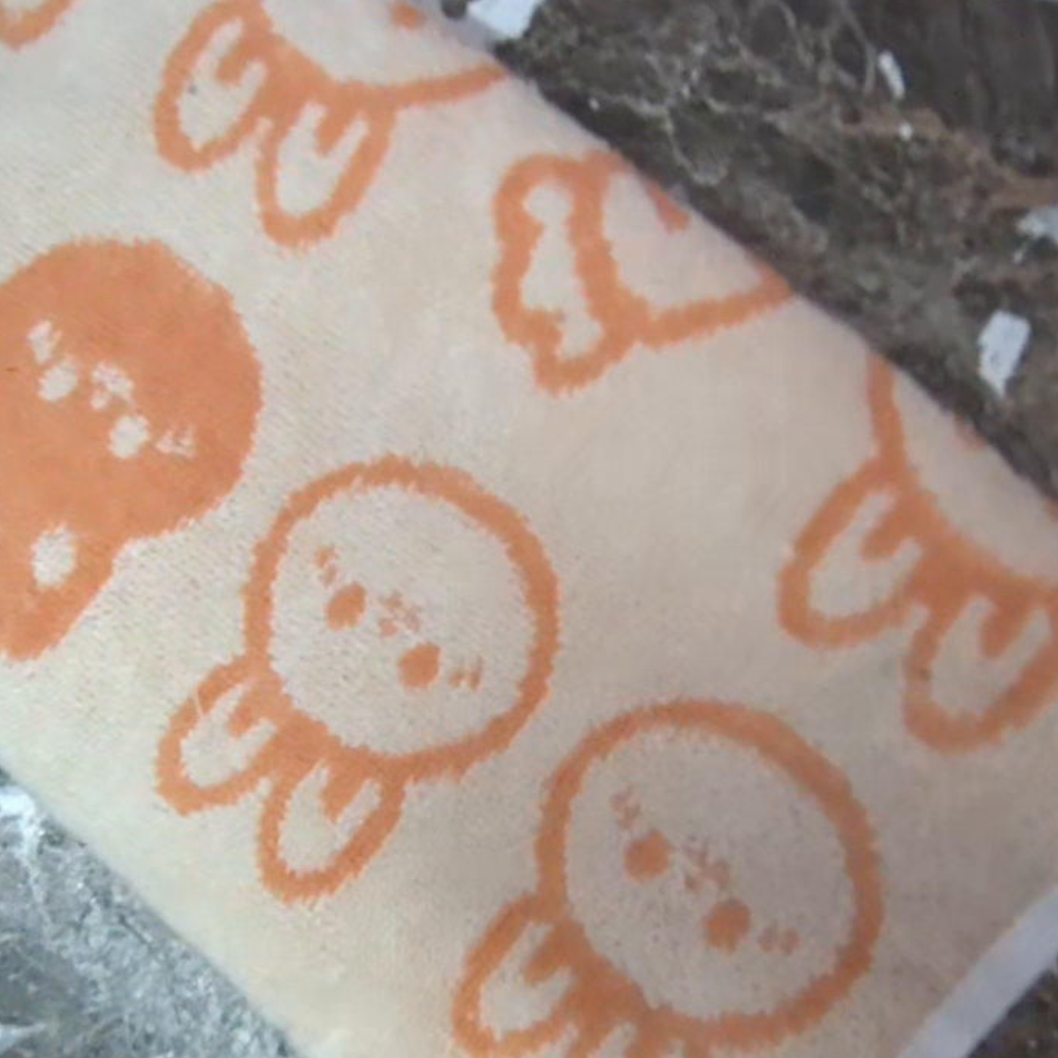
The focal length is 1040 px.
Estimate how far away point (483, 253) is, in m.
0.157
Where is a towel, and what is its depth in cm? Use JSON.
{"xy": [374, 529], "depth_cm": 16.3}
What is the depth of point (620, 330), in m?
0.154
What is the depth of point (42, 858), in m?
0.183
